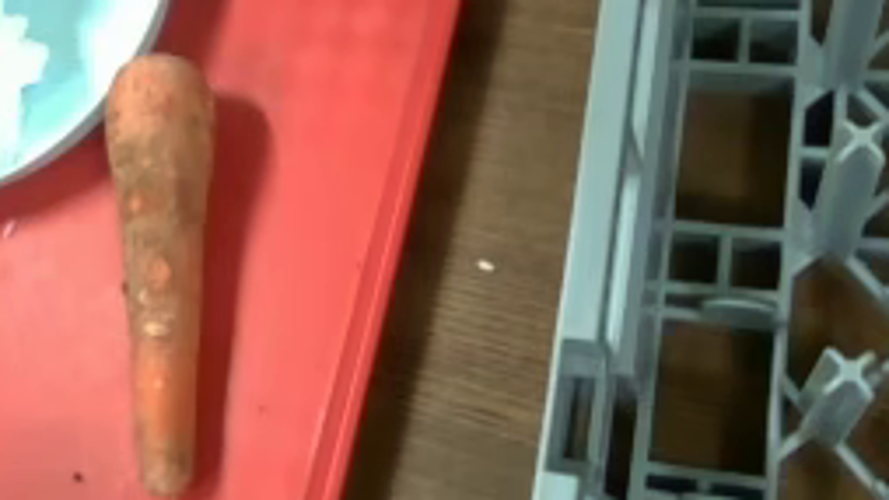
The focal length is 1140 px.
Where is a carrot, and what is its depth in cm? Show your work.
Position in the image: (159, 96)
Endpoints: (159, 57), (159, 494)
Size in the image = 494 - 57 = 437 px
Actual size ≈ 14.2 cm
Distance from the camera = focal length × actual size / size in the image = 1140 × 14.2 / 437 = 37.0 cm
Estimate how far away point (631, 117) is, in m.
0.267
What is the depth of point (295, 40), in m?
0.411
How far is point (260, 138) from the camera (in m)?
0.401
